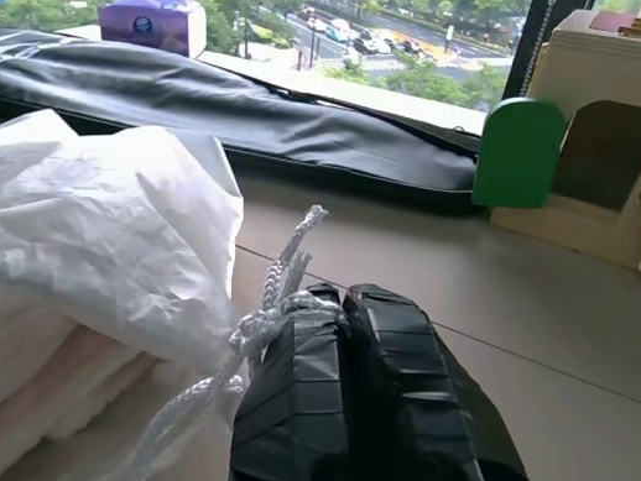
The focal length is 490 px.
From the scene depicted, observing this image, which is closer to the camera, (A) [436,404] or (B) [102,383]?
(A) [436,404]

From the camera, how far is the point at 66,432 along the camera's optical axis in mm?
173

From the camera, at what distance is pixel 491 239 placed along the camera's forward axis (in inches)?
14.03

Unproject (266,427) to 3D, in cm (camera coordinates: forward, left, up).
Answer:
(6.0, 0.7, -2.3)

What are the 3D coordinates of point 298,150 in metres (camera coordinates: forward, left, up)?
(0.405, 0.018, 0.074)

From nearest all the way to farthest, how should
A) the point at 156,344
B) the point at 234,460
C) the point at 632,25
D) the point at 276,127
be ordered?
the point at 234,460, the point at 156,344, the point at 632,25, the point at 276,127

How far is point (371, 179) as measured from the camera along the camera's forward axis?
1.296 feet

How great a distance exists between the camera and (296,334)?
0.08m

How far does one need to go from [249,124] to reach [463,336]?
271mm

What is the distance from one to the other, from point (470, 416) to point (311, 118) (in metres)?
0.40

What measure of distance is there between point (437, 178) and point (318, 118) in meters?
0.12

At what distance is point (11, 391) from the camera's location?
15.8cm

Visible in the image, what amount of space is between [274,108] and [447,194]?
182 millimetres

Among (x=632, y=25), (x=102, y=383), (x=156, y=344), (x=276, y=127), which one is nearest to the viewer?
(x=156, y=344)

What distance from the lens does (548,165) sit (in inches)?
12.74

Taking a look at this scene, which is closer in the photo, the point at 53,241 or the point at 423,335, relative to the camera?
the point at 423,335

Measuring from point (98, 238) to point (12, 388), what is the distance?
0.07 metres

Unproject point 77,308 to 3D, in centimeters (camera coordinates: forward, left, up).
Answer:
(12.1, 6.2, -1.7)

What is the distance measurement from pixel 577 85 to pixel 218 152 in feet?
0.70

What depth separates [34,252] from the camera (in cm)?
12.3

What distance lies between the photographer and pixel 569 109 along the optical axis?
0.999 feet

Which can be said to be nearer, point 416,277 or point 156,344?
point 156,344

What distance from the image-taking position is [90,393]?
0.18m
